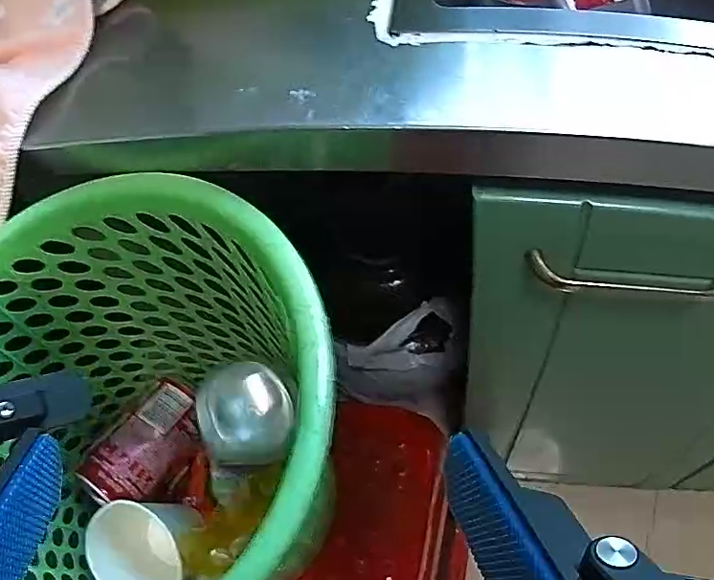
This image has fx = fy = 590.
the point at [606, 422] vs the point at [658, 68] nearer camera: the point at [658, 68]
the point at [516, 20]/the point at [236, 442] closer to camera: the point at [516, 20]
nearer of the point at [192, 198] and the point at [529, 282]: the point at [192, 198]
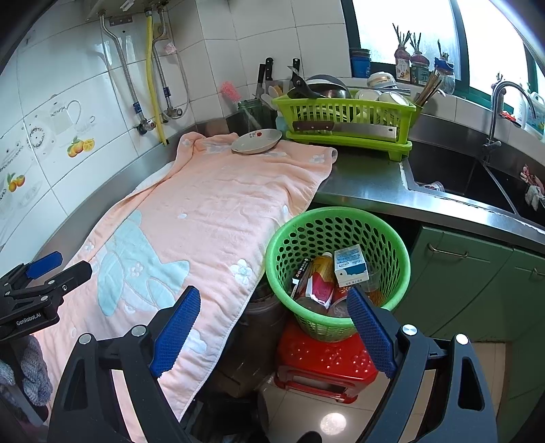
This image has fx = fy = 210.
the point at [245, 327] vs the point at [152, 208] nearer camera: the point at [152, 208]
the point at [195, 92]/the point at [287, 256] closer to camera: the point at [287, 256]
nearer of the point at [187, 381] and the point at [410, 185]: the point at [187, 381]
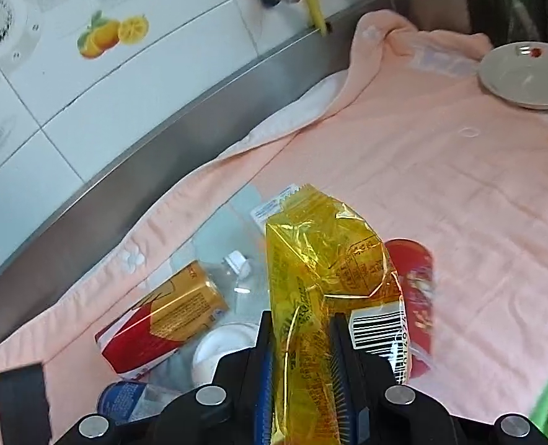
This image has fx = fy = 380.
the point at [148, 440] vs the point at [530, 170] nearer camera: the point at [148, 440]
